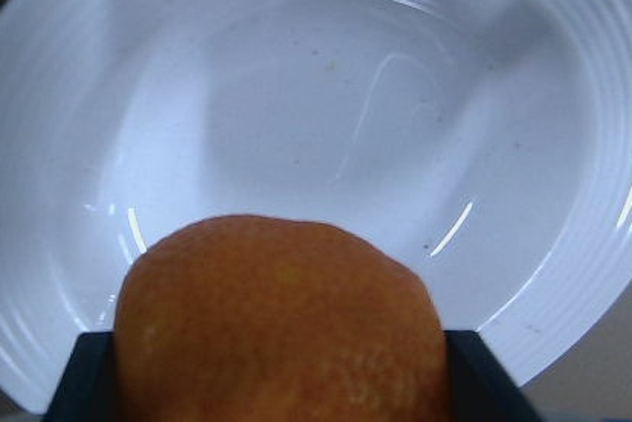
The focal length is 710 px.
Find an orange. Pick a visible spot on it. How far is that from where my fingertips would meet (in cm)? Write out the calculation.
Where the fingertips would meet: pixel (272, 364), depth ≈ 16.0 cm
Orange: pixel (280, 350), depth ≈ 14.0 cm
Forward = object depth − fingertip depth = 14.0 − 16.0 = -2.0 cm
Right of the fingertips ≈ 0.0 cm
Down from the fingertips ≈ -1.0 cm
Distance = √(forward² + right² + down²) = √((-2.0)² + 0.0² + (-1.0)²) = 2.2 cm
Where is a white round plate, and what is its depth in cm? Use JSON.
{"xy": [402, 34], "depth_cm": 20.4}
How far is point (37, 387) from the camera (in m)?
0.22
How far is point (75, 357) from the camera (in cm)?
14.0
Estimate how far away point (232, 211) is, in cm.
23.3
